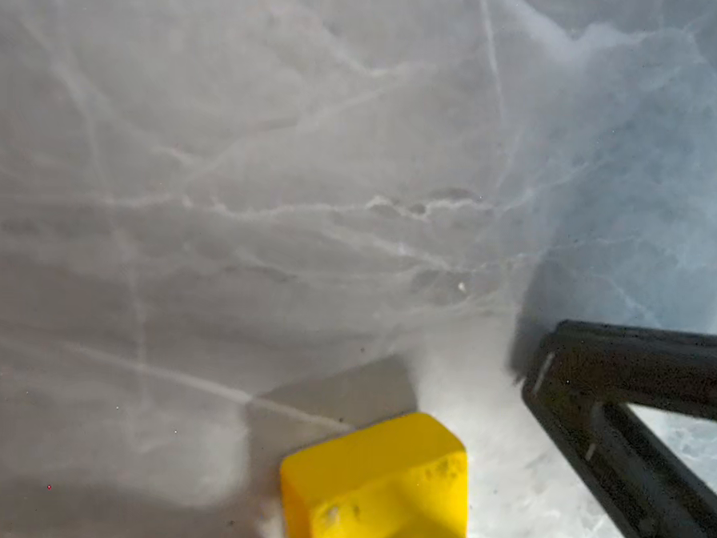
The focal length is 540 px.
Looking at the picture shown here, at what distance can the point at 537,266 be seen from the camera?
11.0 centimetres

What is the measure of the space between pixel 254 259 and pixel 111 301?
2.0cm

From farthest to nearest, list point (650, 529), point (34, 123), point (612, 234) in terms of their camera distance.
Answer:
point (612, 234) → point (650, 529) → point (34, 123)

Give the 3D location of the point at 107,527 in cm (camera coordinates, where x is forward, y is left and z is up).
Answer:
(8.1, 3.7, -3.7)

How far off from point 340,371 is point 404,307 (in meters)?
0.016

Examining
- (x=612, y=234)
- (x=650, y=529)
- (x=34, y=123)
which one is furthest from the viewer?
(x=612, y=234)

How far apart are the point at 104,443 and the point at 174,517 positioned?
0.017 metres

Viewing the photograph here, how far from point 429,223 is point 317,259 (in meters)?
0.022

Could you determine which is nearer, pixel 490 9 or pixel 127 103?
pixel 127 103

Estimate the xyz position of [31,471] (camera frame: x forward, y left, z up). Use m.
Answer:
(0.075, 0.045, -0.026)

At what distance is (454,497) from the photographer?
0.293 ft

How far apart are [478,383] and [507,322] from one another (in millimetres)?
13

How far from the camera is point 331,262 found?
89 millimetres

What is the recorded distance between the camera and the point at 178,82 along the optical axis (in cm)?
7.4

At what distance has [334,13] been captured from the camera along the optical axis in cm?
8.2

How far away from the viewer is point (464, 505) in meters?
0.091

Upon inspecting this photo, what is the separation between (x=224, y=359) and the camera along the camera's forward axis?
0.084 meters

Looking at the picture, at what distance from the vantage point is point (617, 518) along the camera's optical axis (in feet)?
0.314

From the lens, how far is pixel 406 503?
8.5 cm

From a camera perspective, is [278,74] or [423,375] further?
[423,375]

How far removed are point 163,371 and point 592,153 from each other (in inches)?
3.57

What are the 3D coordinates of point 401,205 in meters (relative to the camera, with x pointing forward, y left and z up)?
(0.093, -0.007, 0.010)

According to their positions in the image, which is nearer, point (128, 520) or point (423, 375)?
point (128, 520)
